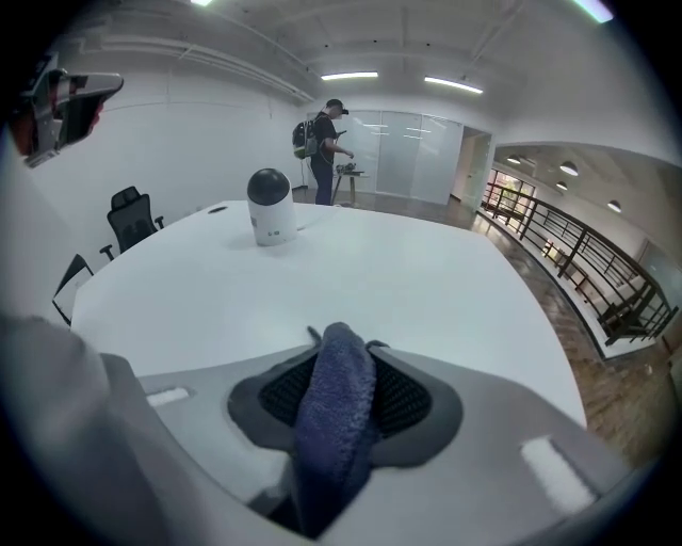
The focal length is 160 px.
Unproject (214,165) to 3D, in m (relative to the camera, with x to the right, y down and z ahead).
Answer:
(-2.184, -1.731, 1.916)

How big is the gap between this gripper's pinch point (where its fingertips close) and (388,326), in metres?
0.046

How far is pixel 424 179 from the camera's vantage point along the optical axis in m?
3.644

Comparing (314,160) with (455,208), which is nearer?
(314,160)

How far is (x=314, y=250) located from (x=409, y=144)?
463.4 cm

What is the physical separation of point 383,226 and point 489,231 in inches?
138.45

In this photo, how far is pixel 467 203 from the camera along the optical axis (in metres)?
3.900

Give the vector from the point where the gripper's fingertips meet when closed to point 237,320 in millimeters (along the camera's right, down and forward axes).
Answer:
(-93, -8, 19)

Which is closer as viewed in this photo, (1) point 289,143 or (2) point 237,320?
(2) point 237,320

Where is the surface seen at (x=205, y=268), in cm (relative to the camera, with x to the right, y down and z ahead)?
(-19.5, -0.3, 17.8)

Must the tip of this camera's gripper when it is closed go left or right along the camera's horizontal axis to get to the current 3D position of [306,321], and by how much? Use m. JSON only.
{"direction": "left", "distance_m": 0.028}

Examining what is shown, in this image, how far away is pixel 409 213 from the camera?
282.3 centimetres

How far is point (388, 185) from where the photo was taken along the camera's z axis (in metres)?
3.967

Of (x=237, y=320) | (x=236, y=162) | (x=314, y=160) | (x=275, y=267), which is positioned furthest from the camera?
(x=236, y=162)

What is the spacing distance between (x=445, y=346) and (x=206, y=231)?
43.6 cm

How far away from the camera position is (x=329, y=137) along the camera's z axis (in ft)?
4.544

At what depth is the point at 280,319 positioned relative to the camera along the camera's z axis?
0.428 ft

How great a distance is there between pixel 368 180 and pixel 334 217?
4.425 metres

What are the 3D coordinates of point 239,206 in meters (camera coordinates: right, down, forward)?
(-0.325, -0.194, 0.412)

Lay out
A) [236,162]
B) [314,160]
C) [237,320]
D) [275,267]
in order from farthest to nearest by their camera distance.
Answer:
[236,162] → [314,160] → [275,267] → [237,320]

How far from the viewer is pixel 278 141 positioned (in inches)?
119.59

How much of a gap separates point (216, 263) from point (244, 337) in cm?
13.8

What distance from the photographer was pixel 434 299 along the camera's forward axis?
15.1 centimetres

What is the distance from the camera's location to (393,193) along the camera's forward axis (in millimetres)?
4068

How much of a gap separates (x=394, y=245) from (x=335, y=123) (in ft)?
16.140

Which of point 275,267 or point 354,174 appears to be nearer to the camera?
point 275,267
